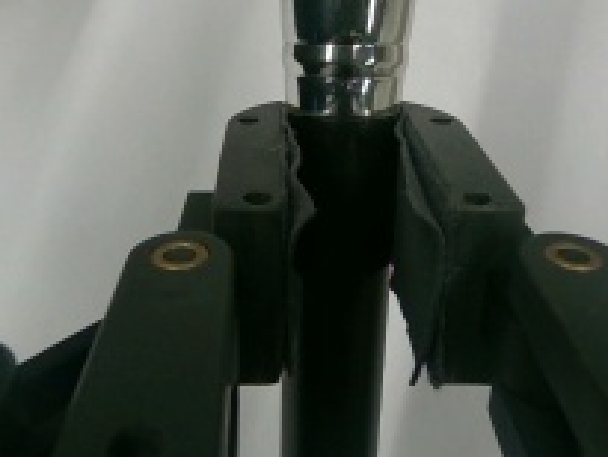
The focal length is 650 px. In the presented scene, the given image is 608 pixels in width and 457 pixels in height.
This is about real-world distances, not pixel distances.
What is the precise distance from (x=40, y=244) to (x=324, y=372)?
0.114 meters

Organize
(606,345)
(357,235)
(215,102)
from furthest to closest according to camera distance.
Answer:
1. (215,102)
2. (357,235)
3. (606,345)

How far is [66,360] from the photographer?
0.233ft

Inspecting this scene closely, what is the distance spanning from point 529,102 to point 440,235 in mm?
130

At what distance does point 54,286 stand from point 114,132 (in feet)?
0.158

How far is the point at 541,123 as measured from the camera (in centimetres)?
19.1

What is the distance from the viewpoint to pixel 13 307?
0.179 metres

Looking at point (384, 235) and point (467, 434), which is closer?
point (384, 235)

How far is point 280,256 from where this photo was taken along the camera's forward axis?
80 millimetres

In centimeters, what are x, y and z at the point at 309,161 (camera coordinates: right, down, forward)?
(0.1, -1.0, 9.4)

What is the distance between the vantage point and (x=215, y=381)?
0.059 meters

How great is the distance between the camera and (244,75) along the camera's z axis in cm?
19.5

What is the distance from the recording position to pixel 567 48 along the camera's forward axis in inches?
7.74

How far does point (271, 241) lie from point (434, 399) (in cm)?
10.9

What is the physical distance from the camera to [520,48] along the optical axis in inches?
7.74

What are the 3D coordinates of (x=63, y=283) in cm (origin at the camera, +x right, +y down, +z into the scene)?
(-6.7, 1.5, 18.1)

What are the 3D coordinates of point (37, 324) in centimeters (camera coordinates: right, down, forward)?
(-7.4, 2.6, 17.8)

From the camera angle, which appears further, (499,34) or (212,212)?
(499,34)

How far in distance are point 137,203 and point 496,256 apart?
129mm

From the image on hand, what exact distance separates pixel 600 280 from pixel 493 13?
150mm

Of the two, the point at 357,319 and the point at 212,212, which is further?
the point at 357,319

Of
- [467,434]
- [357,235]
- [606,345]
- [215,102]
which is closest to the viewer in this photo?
[606,345]

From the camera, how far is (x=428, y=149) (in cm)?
9.0
